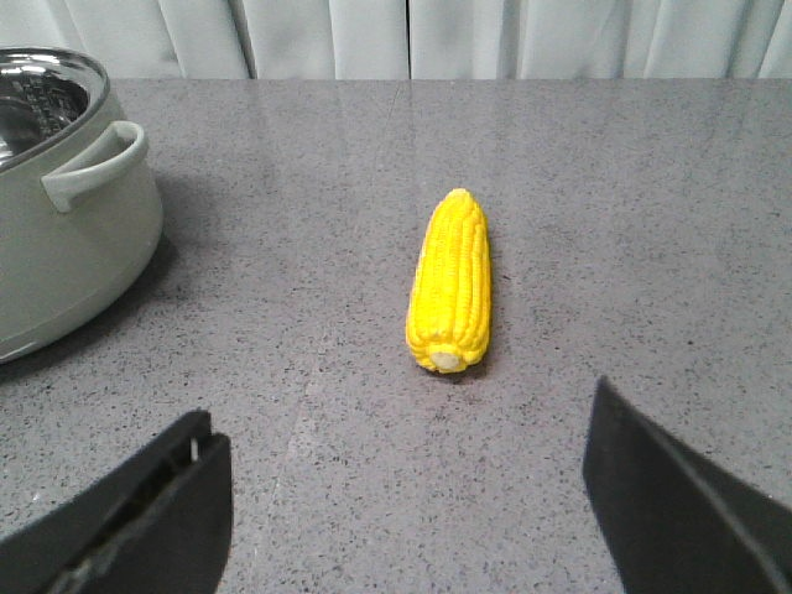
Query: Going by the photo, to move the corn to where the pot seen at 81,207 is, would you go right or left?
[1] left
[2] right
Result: 1
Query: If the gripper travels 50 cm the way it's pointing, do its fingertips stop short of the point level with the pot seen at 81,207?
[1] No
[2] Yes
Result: 1
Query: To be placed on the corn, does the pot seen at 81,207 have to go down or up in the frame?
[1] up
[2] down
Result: 2
